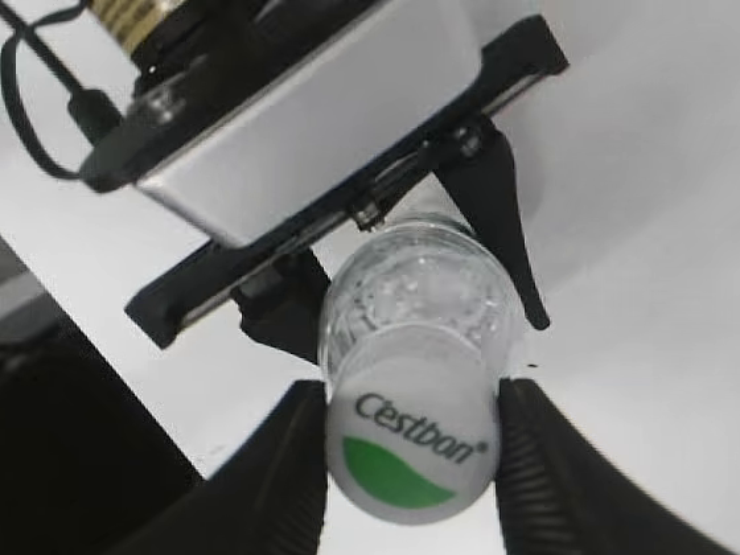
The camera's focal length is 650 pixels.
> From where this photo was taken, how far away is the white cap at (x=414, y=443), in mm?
110
